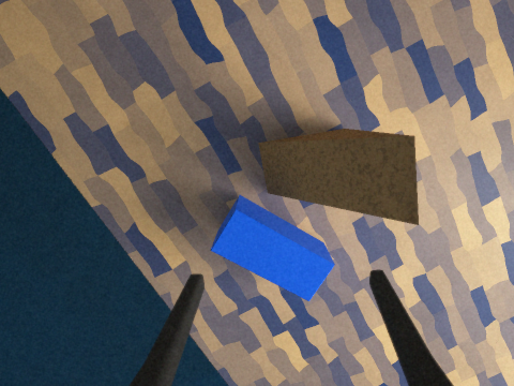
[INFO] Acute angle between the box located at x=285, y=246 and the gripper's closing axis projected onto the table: 33°
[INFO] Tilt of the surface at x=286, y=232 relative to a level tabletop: 89°
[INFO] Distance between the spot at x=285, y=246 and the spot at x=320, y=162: 79 mm
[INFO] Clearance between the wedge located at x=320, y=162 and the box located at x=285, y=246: 14 mm
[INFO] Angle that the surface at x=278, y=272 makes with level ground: 0°
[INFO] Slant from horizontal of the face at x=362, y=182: 58°
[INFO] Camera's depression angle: 76°
